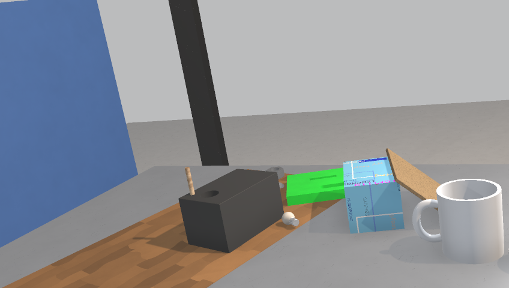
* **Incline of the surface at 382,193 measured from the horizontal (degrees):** 90 deg
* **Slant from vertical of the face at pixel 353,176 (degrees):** 90 deg
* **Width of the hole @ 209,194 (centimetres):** 3.0cm
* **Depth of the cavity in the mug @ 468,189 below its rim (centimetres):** 8.1cm
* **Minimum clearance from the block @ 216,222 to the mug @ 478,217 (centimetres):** 24.8cm
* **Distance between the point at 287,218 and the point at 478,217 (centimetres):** 30.2cm
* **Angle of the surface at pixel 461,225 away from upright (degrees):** 1 deg
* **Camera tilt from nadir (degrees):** 76 deg
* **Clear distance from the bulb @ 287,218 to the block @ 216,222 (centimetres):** 1.7cm
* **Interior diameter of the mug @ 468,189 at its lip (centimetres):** 6.6cm
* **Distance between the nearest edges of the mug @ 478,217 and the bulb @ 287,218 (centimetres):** 19.8cm
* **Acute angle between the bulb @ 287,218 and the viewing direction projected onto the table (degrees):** 23 deg
